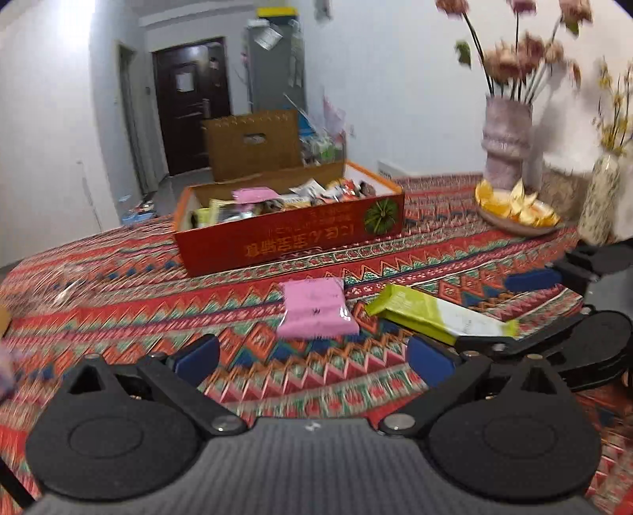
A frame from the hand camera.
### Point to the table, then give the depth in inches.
<455, 246>, 15.5 inches

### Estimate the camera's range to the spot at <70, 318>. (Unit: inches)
11.8 inches

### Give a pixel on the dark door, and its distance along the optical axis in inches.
<190, 103>, 144.7 inches

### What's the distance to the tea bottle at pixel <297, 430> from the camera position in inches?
no tea bottle in view

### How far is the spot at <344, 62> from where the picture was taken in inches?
62.7 inches

